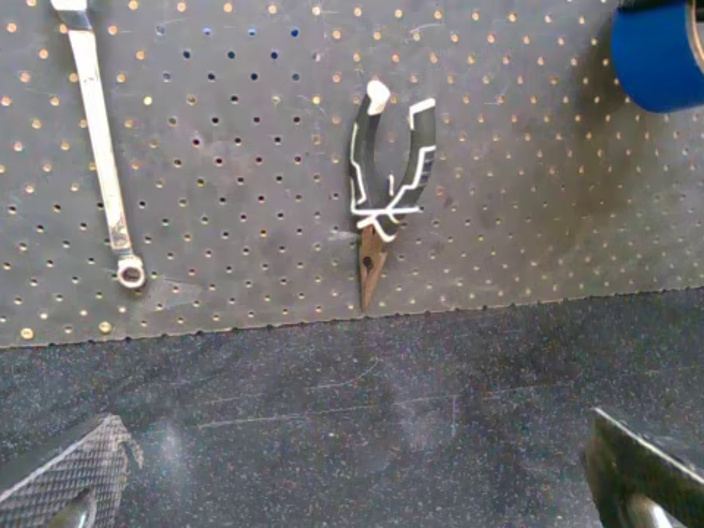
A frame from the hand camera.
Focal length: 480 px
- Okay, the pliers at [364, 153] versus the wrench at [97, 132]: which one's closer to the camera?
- Closer: the wrench
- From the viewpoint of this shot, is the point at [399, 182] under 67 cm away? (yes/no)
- yes
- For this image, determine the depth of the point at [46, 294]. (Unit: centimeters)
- Its depth is about 32.1 cm.
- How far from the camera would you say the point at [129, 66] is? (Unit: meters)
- The point at [129, 66] sits about 0.273 m away.
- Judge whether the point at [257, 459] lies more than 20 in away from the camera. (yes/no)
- no
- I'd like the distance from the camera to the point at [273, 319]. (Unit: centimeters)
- 36.8 cm, roughly.
